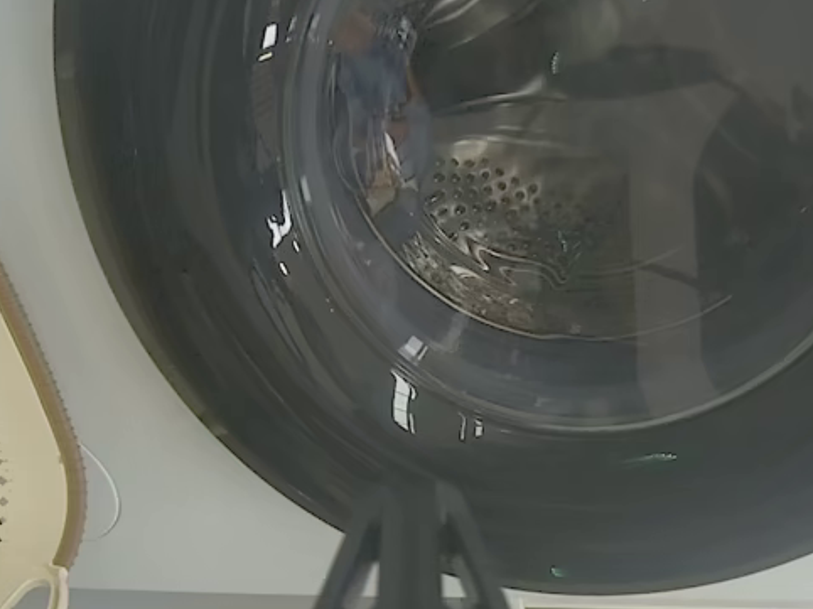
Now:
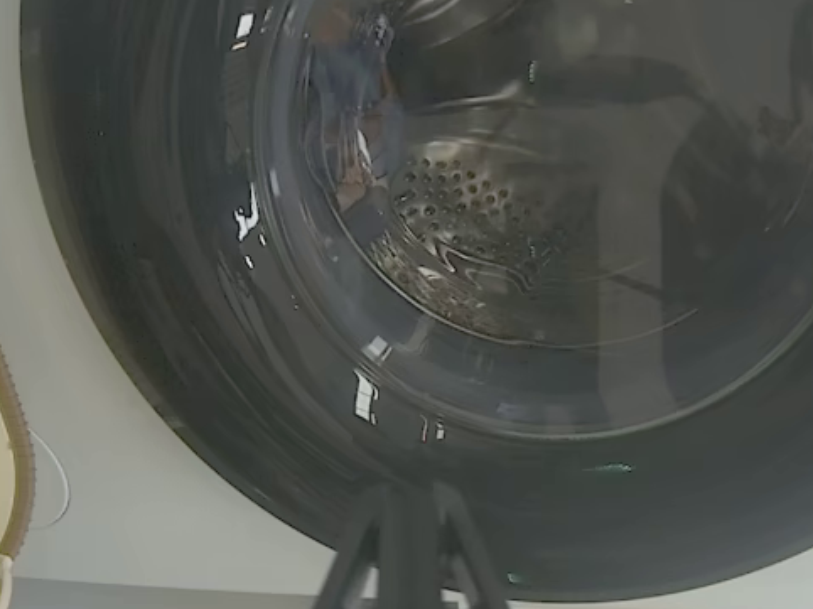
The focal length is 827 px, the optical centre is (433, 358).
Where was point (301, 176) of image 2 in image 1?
[331, 182]
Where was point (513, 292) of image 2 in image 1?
[547, 287]
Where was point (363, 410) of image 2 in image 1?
[401, 410]
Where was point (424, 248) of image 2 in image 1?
[456, 247]
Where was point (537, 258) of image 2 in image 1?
[569, 252]
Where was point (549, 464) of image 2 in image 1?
[590, 457]
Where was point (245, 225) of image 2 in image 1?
[278, 232]
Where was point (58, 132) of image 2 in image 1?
[94, 151]
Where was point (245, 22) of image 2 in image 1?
[270, 33]
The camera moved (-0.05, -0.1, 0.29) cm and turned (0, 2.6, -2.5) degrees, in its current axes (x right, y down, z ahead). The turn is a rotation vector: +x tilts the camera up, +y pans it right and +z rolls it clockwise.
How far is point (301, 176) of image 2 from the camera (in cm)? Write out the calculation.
Match in image 1: (331, 182)
Lens distortion: small
With the camera's turn undone = (331, 182) rotated by (0, -2.6, 2.5) degrees = (301, 176)
Shift in x = 301 - 301 = 0 px, too small to triangulate
Depth ~ 41.1 cm
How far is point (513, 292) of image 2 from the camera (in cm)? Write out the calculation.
Match in image 1: (547, 287)
Lens distortion: small
With the camera's turn undone = (547, 287) rotated by (0, -2.6, 2.5) degrees = (512, 292)
Shift in x = 512 - 513 = -1 px, too small to triangulate
Depth ~ 43.7 cm
